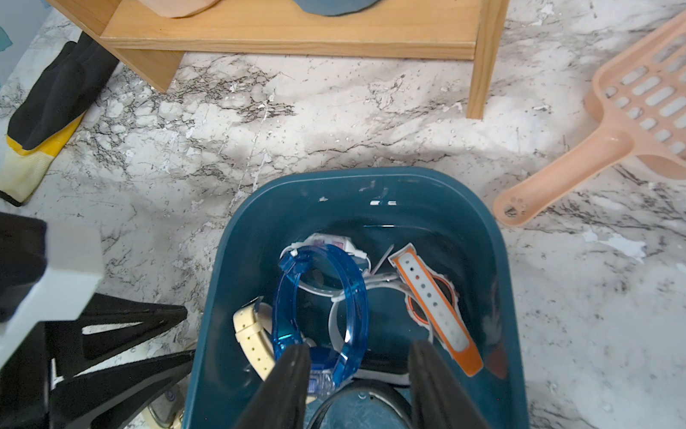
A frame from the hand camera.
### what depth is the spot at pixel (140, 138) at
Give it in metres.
0.338 m.

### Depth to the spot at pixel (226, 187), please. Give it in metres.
0.282 m.

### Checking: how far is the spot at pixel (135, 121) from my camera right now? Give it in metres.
0.350 m.

